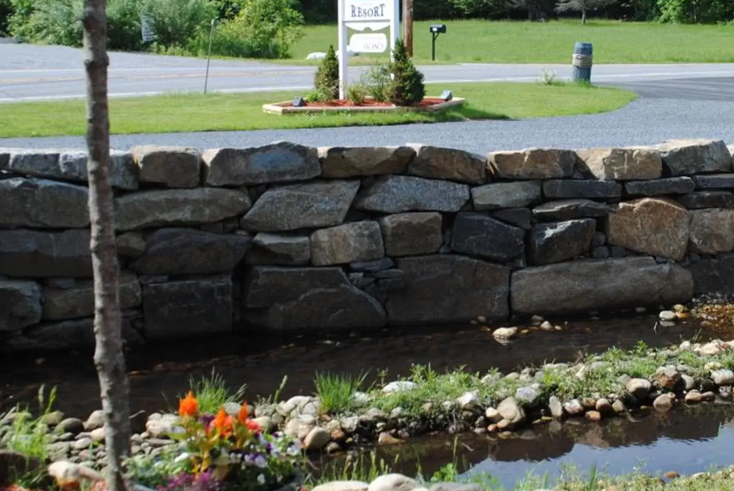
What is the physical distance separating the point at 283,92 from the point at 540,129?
6184 mm

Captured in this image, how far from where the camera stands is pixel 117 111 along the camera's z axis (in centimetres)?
1638

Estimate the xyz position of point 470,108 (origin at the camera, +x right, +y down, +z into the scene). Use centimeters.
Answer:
(145, -191, 1706)

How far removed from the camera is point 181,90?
2025 cm

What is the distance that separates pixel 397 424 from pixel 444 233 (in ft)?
9.01

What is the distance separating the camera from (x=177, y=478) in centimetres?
397

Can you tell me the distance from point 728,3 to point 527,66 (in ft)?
118

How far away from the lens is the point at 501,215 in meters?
9.77

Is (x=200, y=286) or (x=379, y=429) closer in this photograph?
(x=379, y=429)

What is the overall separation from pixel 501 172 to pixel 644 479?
13.0ft

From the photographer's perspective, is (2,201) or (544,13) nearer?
(2,201)

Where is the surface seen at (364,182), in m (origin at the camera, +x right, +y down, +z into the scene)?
(-0.02, -0.48, 9.48)

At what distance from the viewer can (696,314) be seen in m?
9.94

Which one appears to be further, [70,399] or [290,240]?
[290,240]

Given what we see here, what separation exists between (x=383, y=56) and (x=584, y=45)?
3803 mm

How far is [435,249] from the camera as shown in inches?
381

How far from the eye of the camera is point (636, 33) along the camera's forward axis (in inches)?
2052

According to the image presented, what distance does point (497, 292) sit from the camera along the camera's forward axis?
32.3 ft

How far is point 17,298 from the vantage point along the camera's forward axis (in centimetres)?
887

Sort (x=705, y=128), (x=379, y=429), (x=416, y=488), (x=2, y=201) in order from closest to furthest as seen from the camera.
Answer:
(x=416, y=488), (x=379, y=429), (x=2, y=201), (x=705, y=128)

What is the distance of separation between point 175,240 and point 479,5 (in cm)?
5487

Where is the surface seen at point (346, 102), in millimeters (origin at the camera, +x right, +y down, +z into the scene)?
(-272, -1967, 16905)

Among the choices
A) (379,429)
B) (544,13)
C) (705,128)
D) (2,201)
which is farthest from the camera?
(544,13)
